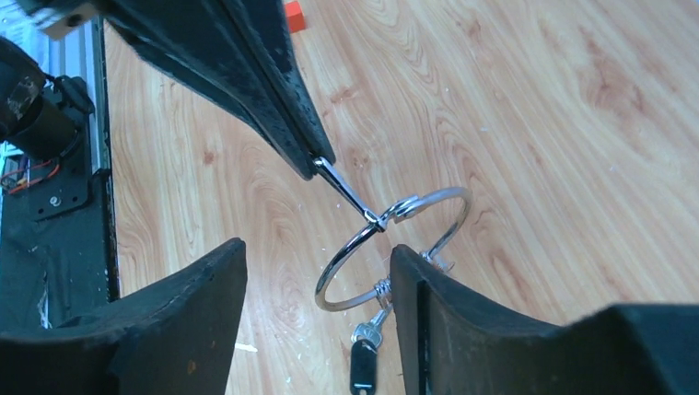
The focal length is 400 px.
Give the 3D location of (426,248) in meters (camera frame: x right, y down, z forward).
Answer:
(0.073, 0.048, 0.377)

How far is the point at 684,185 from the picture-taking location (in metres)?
0.380

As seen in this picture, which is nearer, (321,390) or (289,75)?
(289,75)

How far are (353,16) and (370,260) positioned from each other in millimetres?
327

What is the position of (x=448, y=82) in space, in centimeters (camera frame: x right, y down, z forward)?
(11.2, -13.1, 45.6)

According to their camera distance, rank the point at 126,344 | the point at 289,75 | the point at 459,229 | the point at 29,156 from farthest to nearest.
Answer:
the point at 29,156 > the point at 459,229 > the point at 289,75 > the point at 126,344

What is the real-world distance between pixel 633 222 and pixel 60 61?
0.718 metres

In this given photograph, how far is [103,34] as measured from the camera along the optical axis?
1.806 feet

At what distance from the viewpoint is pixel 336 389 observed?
1.086 ft

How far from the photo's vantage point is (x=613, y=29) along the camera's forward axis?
1.528ft

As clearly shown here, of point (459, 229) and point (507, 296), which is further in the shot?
point (459, 229)

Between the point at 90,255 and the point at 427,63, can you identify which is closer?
the point at 90,255

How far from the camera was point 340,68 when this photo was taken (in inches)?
18.92

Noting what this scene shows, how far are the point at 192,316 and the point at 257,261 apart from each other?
0.304 meters

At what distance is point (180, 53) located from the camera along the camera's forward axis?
9.6cm

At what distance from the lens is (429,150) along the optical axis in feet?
1.382

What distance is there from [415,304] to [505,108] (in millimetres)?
389

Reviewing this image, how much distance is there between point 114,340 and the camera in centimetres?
5.9

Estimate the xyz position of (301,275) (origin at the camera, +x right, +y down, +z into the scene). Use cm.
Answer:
(-4.6, 7.5, 37.6)

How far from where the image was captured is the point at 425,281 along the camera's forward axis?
0.332 ft

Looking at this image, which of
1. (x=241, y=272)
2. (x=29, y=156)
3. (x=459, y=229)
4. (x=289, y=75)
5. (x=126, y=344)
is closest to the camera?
(x=126, y=344)

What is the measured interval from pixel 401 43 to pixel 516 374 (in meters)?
0.487

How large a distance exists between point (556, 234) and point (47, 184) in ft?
1.791
